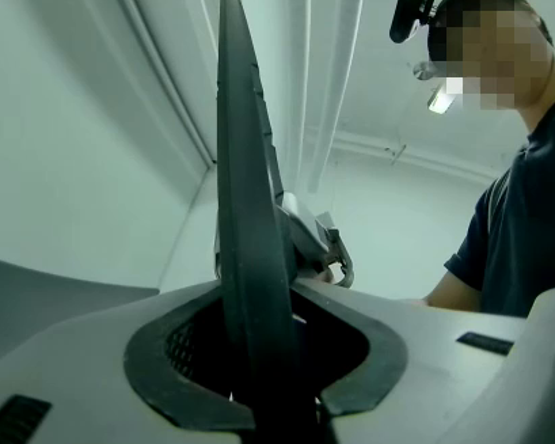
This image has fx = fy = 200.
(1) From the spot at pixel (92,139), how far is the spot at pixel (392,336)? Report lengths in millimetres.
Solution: 760
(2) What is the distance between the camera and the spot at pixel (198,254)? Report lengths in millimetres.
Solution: 1155
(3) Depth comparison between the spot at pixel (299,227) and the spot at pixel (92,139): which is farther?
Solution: spot at pixel (92,139)
